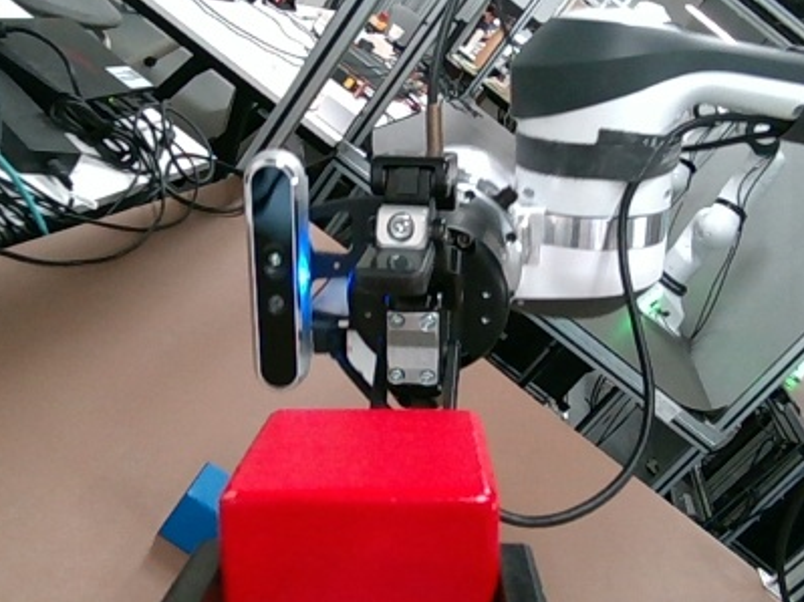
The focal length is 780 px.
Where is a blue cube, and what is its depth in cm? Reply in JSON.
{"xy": [194, 508], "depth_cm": 61.5}
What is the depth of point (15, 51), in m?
1.02
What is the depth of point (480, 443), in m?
0.17
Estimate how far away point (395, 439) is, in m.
0.17
